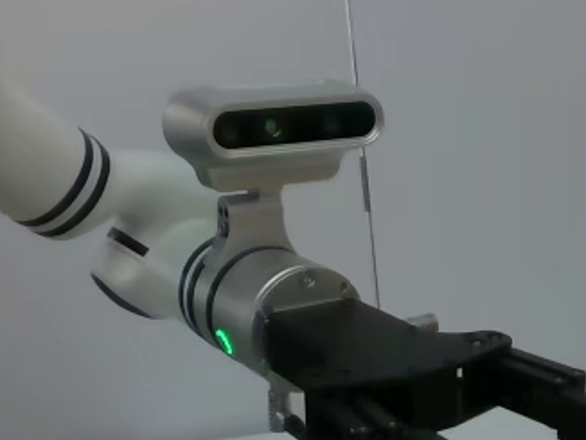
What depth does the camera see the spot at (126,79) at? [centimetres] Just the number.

81

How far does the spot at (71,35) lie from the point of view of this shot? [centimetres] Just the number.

80

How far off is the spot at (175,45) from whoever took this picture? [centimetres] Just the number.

81

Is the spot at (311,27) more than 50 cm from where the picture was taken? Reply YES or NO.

YES

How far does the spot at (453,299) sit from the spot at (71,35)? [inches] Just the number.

14

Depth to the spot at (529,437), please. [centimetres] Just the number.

77

